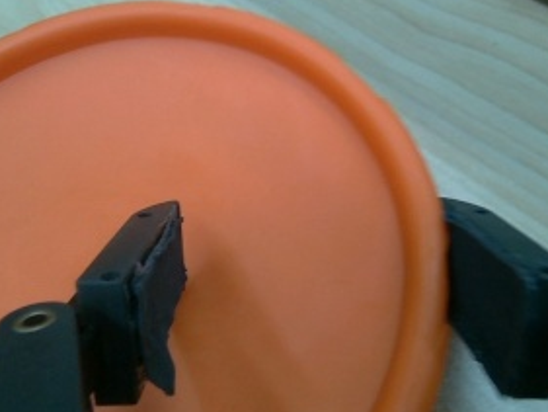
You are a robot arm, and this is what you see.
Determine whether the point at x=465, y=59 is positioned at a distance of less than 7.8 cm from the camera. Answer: No
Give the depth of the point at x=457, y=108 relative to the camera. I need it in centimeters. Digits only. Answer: 13.3
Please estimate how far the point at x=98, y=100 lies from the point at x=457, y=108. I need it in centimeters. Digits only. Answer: 10.9
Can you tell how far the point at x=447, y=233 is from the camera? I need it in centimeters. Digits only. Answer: 8.4
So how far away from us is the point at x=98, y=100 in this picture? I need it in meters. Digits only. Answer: 0.121
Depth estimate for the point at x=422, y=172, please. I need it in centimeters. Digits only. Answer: 9.0
